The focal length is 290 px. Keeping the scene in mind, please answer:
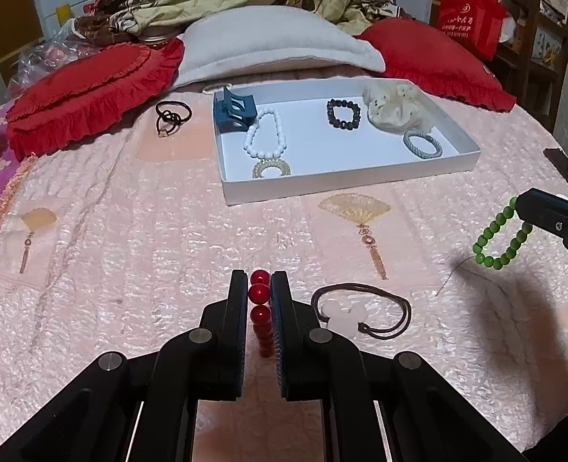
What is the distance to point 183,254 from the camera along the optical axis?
256mm

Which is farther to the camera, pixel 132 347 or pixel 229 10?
pixel 229 10

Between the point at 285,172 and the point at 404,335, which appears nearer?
the point at 404,335

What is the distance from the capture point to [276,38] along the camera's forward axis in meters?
0.435

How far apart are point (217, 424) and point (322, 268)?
15.4 cm

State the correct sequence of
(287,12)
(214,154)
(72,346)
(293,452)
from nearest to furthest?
1. (293,452)
2. (72,346)
3. (214,154)
4. (287,12)

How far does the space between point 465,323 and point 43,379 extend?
0.372 m

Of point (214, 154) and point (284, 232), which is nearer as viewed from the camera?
point (284, 232)

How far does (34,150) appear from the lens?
0.353 metres

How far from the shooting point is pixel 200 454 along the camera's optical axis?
0.500ft

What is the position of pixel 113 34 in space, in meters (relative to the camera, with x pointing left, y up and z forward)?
(0.523, 0.613, 0.644)

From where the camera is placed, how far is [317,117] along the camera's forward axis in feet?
1.308

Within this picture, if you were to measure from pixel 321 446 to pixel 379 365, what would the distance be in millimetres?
138

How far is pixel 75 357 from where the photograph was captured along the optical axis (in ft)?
0.600

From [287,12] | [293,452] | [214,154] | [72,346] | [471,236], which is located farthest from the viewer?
[287,12]

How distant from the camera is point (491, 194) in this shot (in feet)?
1.028

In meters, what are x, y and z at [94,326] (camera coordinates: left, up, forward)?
(0.161, -0.086, 0.204)

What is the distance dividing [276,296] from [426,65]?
23.80 inches

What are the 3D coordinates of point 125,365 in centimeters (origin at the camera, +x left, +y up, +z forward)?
(4.1, -3.7, 6.4)

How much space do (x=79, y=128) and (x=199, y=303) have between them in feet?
1.132

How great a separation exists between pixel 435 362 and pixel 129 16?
1.087 meters

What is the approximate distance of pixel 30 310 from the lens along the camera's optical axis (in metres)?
0.202

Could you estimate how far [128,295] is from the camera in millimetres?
227
